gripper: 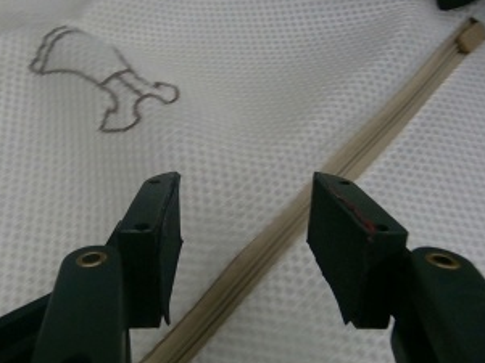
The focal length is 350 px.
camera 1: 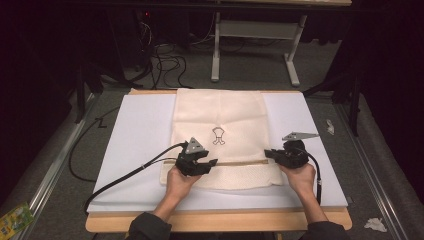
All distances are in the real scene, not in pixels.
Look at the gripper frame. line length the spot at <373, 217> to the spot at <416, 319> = 2.2 cm
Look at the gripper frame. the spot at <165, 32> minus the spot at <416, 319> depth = 16.0 cm
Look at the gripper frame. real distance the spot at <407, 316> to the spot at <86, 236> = 12.7 cm
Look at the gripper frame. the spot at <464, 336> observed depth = 5.4 cm
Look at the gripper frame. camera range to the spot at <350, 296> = 8.2 cm
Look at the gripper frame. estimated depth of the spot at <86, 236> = 14.9 cm
